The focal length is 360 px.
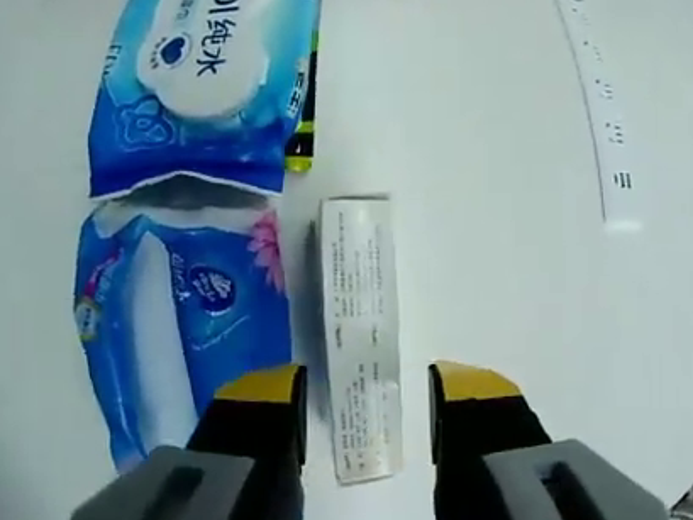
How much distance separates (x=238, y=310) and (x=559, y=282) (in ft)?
0.671

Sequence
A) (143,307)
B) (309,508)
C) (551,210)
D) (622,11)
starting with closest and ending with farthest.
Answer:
1. (143,307)
2. (309,508)
3. (551,210)
4. (622,11)

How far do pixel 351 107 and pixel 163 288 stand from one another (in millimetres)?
141

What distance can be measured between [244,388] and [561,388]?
226 mm

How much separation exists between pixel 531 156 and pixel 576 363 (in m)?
0.156

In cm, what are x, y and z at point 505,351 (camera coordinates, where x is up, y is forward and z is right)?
(-6.1, 20.6, 9.9)

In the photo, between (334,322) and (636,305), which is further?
(636,305)

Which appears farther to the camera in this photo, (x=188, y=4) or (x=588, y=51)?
(x=588, y=51)

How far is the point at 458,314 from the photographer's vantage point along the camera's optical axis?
7.89 inches

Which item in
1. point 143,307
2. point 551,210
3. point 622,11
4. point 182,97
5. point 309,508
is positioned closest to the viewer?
point 143,307

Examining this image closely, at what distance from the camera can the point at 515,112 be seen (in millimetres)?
211

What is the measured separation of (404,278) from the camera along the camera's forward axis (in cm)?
19.5

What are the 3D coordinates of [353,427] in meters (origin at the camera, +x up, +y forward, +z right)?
(-0.065, 0.127, 0.002)

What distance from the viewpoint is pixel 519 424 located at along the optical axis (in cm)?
7.5

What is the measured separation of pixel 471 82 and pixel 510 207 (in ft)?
0.289

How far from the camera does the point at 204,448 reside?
0.071 metres

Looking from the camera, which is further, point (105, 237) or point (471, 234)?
point (471, 234)

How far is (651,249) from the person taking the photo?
0.236 meters

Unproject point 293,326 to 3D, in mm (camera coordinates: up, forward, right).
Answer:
(-35, 184, -28)

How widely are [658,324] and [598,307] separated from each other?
0.347ft

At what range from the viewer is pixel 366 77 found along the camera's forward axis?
0.193 meters

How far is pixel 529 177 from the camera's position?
0.211 meters

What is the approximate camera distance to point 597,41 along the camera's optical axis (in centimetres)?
23.3
